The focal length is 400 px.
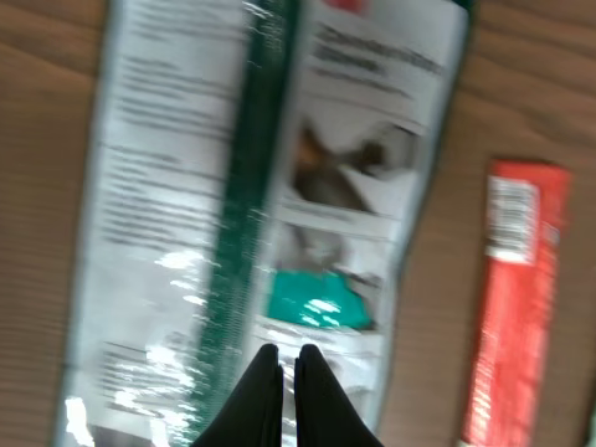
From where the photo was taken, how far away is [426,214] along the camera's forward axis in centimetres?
17.1

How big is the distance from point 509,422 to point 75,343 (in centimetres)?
19.6

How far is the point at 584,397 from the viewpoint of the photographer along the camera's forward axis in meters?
0.187

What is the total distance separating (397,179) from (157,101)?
0.102 m

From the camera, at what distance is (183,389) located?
17.6 centimetres

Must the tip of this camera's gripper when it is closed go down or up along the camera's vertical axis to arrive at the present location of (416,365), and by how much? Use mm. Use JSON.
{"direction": "down", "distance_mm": 29}

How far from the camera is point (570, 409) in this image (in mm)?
187

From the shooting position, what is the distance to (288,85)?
160mm

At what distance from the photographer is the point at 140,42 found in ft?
0.508

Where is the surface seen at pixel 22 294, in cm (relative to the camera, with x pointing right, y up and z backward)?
(-11.7, -3.0, -16.6)

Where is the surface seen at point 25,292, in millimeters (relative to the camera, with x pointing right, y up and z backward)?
(-116, -29, -166)

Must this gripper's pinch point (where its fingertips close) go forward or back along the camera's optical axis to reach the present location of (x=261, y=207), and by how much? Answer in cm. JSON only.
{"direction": "forward", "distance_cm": 7.1}

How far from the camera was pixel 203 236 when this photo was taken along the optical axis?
6.56 inches

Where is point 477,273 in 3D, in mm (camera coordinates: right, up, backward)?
(77, -22, -175)

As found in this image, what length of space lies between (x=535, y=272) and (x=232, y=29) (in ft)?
0.531

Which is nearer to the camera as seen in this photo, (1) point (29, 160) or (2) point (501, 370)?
(1) point (29, 160)

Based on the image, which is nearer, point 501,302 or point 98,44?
point 98,44

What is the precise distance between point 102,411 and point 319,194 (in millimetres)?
136

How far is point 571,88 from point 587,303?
0.305ft

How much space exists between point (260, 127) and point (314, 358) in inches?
4.09

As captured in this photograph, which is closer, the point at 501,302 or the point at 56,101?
the point at 56,101

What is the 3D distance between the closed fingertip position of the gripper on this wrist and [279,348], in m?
0.081

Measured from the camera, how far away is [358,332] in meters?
0.176

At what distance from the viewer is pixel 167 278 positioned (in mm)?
169

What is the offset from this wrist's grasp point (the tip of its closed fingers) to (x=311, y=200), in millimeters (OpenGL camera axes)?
(9, 43, -71)
